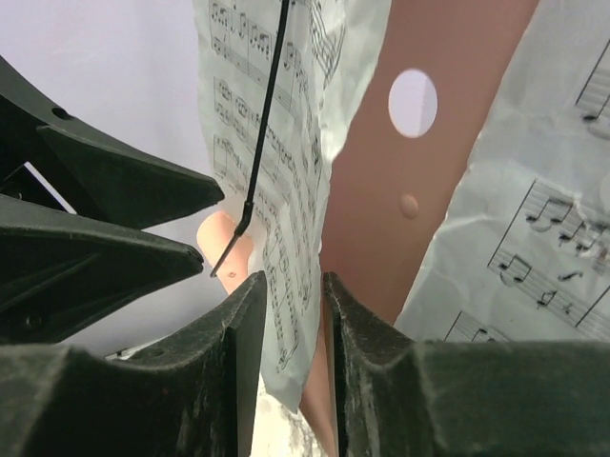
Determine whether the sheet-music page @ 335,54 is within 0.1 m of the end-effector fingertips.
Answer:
Yes
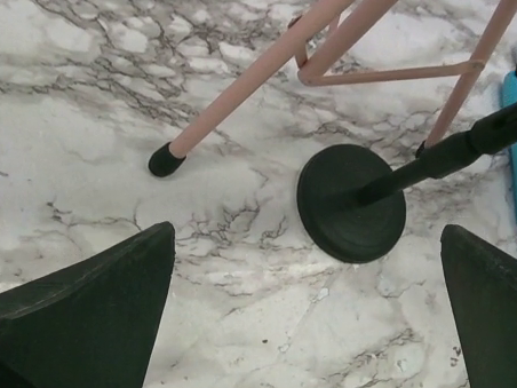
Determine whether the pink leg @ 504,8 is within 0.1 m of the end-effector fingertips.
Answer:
No
